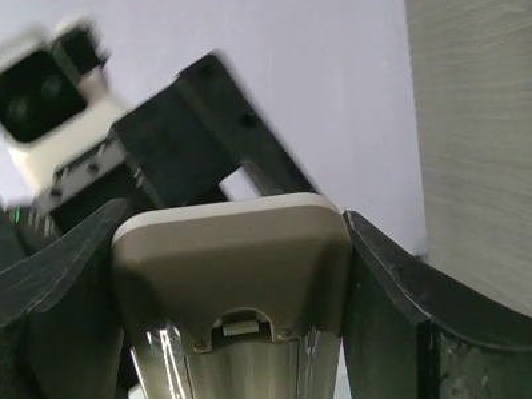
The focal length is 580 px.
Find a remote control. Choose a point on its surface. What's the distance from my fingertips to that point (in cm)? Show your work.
Where the fingertips would meet: pixel (235, 219), depth: about 14.9 cm
Remote control: pixel (231, 292), depth: about 11.9 cm
Ahead = object depth - fingertip depth = 11.9 - 14.9 = -3.0 cm
Right of the fingertips: about 0.0 cm
Down from the fingertips: about 1.2 cm
Straight-line distance = sqrt(ahead^2 + right^2 + down^2) = sqrt((-3.0)^2 + 0.0^2 + 1.2^2) = 3.2 cm
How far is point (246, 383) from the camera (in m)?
0.136
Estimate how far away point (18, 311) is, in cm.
8.0
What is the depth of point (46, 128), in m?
0.271
